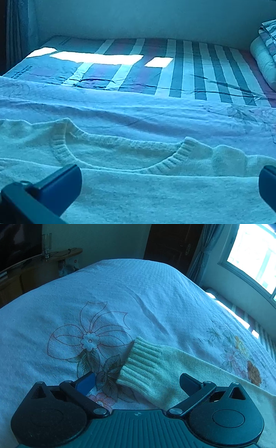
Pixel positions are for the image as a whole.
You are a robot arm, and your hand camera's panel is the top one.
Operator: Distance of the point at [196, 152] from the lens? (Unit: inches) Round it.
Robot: It's 13 in away.
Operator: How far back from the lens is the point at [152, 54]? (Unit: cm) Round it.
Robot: Estimated at 164 cm.
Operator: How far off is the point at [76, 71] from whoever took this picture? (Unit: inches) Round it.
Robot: 54 in or so.
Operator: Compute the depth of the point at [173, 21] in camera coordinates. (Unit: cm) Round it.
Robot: Roughly 184 cm.
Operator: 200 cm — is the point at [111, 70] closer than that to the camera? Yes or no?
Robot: yes
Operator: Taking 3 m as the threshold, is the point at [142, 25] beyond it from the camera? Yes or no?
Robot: no
